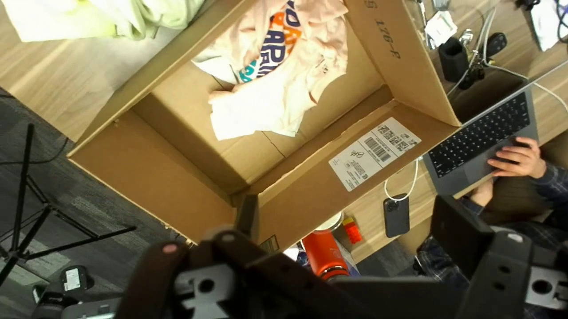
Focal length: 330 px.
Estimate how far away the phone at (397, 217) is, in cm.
103.0
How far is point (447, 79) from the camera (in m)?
0.78
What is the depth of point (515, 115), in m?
0.86
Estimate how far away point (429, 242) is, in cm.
111.5
